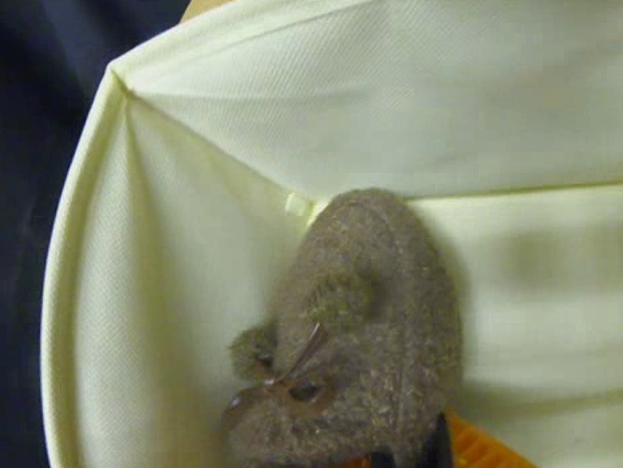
Depth to pixel (168, 342), please. In cm, please.
around 15.1 centimetres
Compute the norm of the vector from pixel (578, 219) to pixel (566, 453). In cm, please.
around 14.0 centimetres
Nearer to camera: pixel (616, 141), or pixel (60, 358)?
pixel (60, 358)
Compute the depth of pixel (578, 219) in camera coordinates. In cm, please.
around 18.8 centimetres
How far into the scene is pixel (602, 333), counting from the camera, in cm?
around 17.3 centimetres
